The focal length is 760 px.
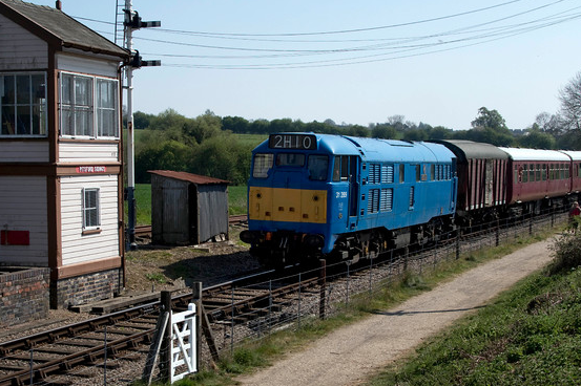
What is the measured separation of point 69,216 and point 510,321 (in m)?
9.59

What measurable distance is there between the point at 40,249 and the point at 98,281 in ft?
5.75

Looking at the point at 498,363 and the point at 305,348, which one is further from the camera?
the point at 305,348

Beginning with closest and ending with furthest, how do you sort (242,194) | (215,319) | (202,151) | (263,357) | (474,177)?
(263,357) → (215,319) → (474,177) → (242,194) → (202,151)

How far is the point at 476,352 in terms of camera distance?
10.1m

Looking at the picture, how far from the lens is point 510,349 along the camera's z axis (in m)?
9.34

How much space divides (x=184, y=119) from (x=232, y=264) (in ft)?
165

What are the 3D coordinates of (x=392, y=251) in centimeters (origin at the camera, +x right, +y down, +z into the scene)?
(298, 171, 2261)

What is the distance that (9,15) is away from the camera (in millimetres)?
16165

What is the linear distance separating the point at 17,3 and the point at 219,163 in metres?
40.1

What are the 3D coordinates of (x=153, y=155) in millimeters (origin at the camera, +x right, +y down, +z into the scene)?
(-10886, -2970, 60478)

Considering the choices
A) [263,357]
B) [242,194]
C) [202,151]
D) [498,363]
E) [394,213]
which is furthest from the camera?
[202,151]

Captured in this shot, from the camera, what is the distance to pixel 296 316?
14.8 m

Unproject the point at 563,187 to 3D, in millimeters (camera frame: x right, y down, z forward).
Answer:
(14045, -293, 40092)

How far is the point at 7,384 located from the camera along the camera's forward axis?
33.2 feet

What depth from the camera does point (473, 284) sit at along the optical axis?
19.8 metres

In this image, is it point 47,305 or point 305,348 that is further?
point 47,305

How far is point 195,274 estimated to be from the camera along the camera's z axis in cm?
2057

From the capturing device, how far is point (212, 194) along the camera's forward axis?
25343mm

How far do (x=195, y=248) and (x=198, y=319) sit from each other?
1307 cm

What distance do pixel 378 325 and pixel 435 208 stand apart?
11.4 metres

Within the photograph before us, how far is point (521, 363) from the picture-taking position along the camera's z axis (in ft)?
28.0
